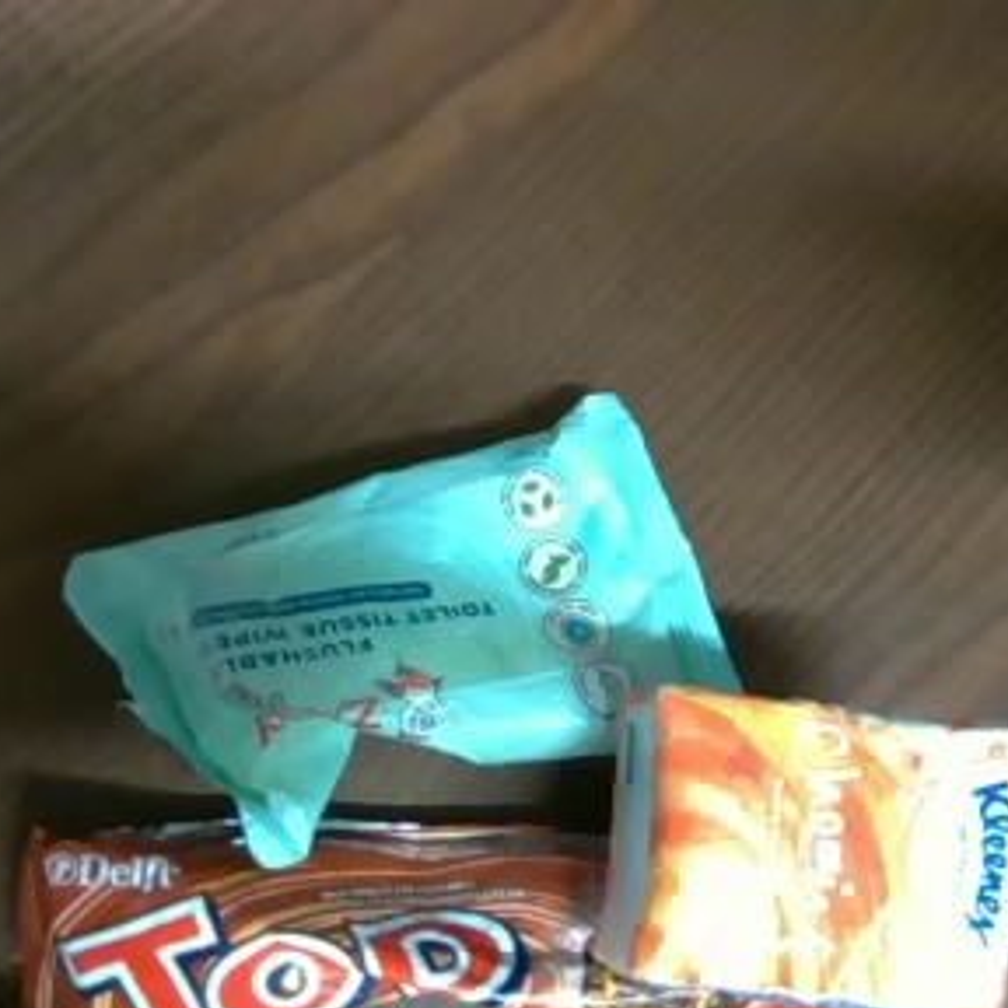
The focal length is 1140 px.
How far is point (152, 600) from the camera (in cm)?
23.0
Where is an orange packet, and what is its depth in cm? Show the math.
Pixel: (817, 820)
Opposite edges: (796, 997), (832, 709)
Apparent size = sqrt((832 - 796)**2 + (997 - 709)**2) = 290 px
Physical size ~ 5.0 cm
Depth = focal length * physical size / apparent size = 1140 * 5.0 / 290 = 19.7 cm
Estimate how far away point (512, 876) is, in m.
0.233
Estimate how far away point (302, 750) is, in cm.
21.4
